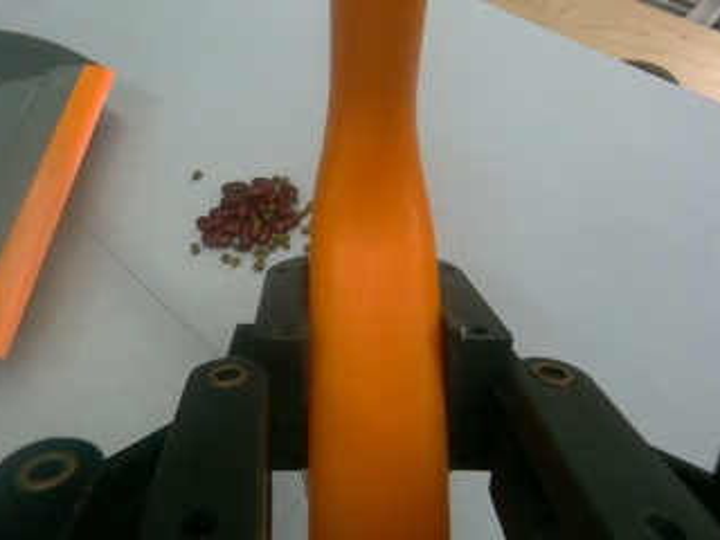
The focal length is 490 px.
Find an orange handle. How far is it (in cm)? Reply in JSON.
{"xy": [379, 412], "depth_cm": 7.6}
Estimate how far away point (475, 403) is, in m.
0.077
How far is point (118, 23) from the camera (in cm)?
34.5
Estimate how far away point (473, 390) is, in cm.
7.7
